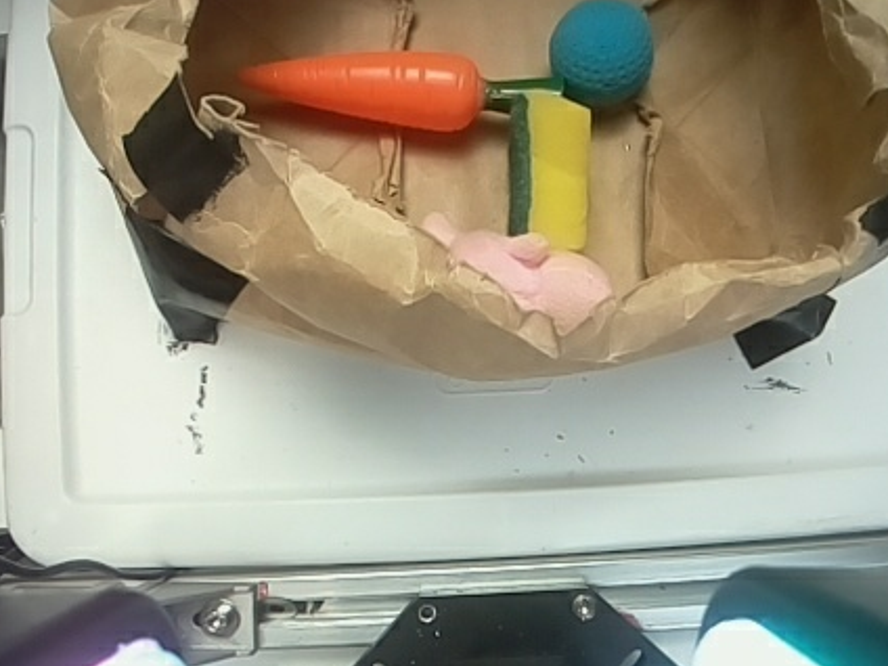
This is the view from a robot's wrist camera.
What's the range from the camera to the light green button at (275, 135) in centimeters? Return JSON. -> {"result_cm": null}
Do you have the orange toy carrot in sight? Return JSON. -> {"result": true}
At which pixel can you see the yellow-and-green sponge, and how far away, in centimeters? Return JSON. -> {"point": [547, 168], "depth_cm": 26}
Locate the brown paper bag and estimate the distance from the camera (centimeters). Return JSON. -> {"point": [409, 304], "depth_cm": 17}
